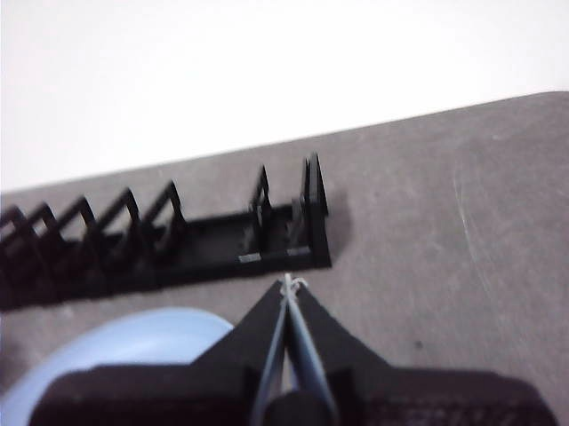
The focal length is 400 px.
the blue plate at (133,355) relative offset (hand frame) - Left: 12.9 cm / down: 15.8 cm / forward: 15.1 cm.
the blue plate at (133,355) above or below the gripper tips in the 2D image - Below.
